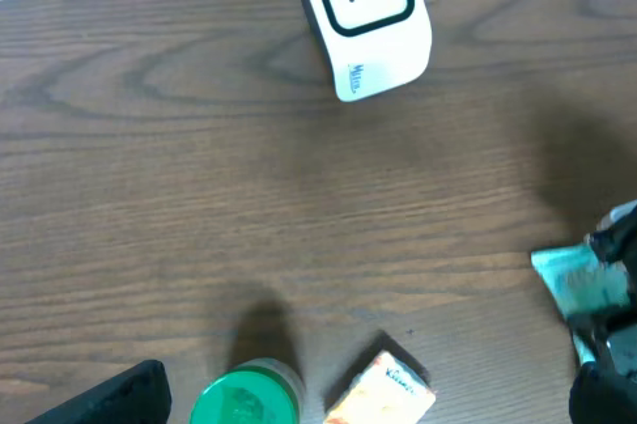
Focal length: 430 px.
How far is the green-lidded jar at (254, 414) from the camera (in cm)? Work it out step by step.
True size ≈ 6.5 cm
Opposite edges: (191, 414), (300, 414)
Size in the image = 300 - 191 = 109 px
Depth = focal length * true size / size in the image = 430 * 6.5 / 109 = 25.6 cm
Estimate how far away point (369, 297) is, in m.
0.360
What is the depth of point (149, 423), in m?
0.092
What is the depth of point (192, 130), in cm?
37.6
